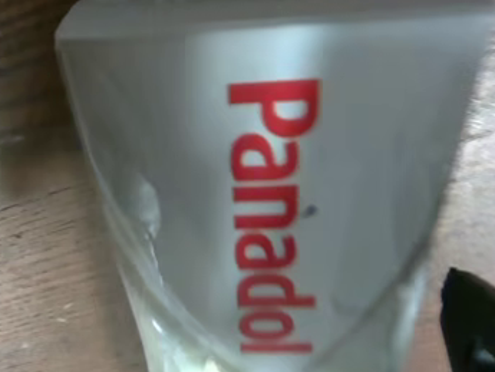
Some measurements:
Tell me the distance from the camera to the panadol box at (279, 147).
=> 65 millimetres
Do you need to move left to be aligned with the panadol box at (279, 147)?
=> no
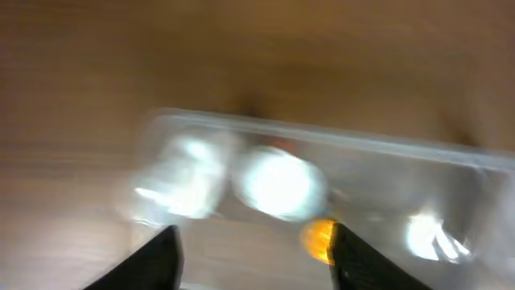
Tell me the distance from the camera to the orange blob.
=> 284 millimetres
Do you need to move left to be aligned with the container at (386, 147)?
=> no
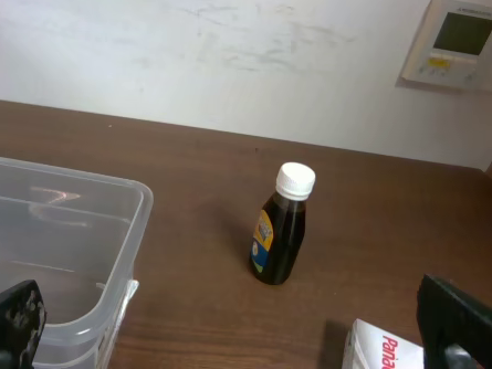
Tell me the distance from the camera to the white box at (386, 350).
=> 257 millimetres
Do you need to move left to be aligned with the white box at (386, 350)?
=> no
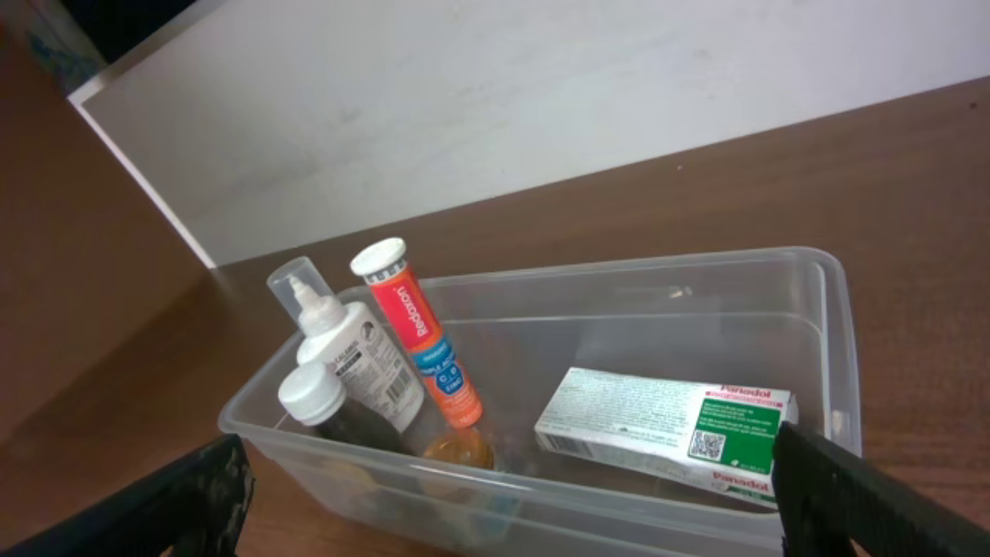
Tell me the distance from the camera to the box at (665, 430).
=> 244 millimetres
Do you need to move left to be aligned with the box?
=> no
